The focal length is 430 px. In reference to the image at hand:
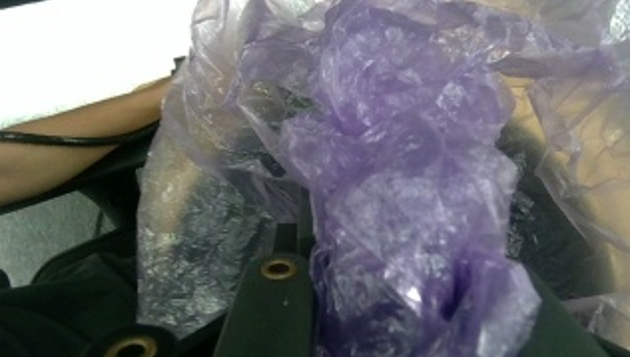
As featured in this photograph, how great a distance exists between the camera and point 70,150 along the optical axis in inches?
19.74

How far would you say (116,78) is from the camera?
138.1 centimetres

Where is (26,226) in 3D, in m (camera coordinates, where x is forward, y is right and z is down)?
(1.258, -0.831, 0.138)

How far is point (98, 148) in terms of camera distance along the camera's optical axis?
0.519 metres

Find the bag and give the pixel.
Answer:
(399, 184)

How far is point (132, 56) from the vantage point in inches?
55.20

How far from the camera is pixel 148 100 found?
52.6 centimetres

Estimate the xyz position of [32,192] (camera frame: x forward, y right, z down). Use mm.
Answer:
(513, -332, 16)

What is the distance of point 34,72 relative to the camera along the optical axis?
142.0 cm

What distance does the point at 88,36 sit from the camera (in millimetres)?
1441

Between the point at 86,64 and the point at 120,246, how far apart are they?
1011 mm

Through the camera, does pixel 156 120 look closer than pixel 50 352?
No

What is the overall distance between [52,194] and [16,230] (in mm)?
908

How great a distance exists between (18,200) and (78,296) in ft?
0.441

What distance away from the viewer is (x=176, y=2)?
4.783 ft

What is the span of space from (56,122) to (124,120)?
7.3 centimetres
